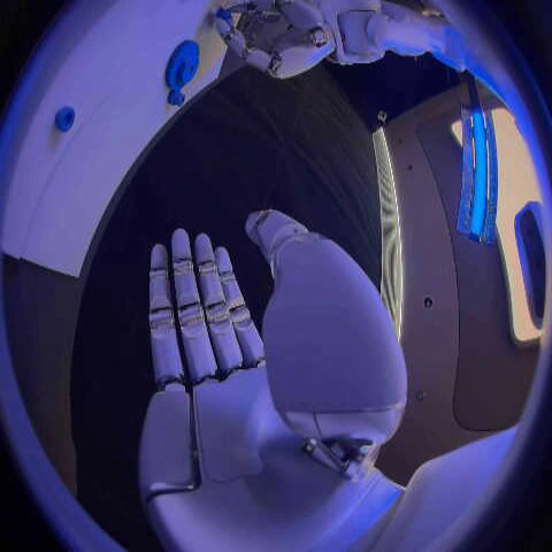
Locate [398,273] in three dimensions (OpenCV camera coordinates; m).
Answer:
(1.438, -0.013, 1.444)

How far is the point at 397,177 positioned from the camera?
1558 millimetres

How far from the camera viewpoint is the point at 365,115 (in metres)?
1.58

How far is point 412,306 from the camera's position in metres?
1.28

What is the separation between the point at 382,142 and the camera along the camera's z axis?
5.476 feet

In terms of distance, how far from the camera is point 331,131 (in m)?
1.03

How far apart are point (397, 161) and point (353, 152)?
1.04 meters

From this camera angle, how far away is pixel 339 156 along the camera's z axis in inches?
41.92

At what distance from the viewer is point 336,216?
97.2 centimetres

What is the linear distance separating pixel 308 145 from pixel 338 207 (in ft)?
1.29

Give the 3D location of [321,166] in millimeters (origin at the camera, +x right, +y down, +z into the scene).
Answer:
(320, -570, 905)

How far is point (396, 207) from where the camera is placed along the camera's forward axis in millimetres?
1533

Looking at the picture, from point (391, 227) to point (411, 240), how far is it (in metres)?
0.28

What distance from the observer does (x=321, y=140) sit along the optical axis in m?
0.93

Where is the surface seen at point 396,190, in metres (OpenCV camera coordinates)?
(1.640, -0.896, 1.573)
